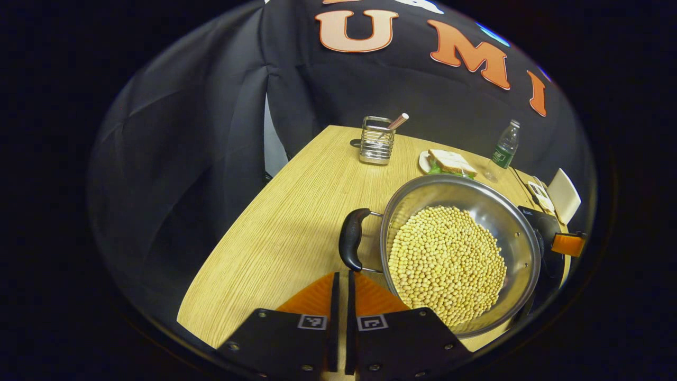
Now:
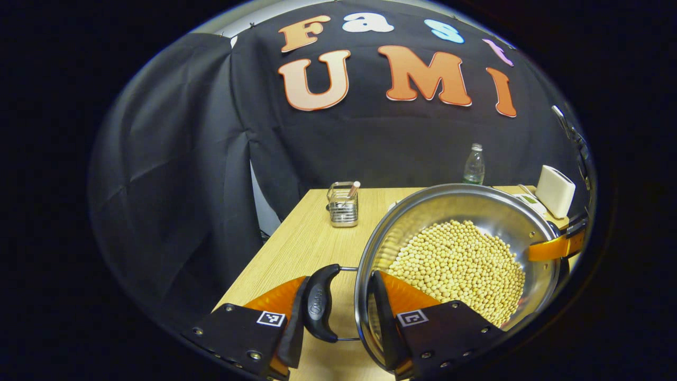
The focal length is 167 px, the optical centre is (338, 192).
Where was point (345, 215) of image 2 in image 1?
[368, 158]
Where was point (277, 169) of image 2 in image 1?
[295, 104]
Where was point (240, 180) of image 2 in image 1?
[251, 112]
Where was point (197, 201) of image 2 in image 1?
[205, 133]
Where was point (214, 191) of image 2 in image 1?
[225, 123]
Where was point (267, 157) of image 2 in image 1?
[286, 91]
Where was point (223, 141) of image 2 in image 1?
[242, 73]
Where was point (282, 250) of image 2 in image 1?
[298, 185]
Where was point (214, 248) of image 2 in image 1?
[217, 183]
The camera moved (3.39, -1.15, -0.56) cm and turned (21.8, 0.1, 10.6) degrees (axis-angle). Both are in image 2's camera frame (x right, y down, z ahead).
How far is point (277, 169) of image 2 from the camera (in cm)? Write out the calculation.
Same point in image 1: (295, 104)
Lens distortion: too large to triangulate
Depth by eye ≈ 64.5 cm
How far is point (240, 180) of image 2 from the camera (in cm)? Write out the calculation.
Same point in image 1: (251, 112)
Lens distortion: too large to triangulate
Depth by eye ≈ 52.8 cm
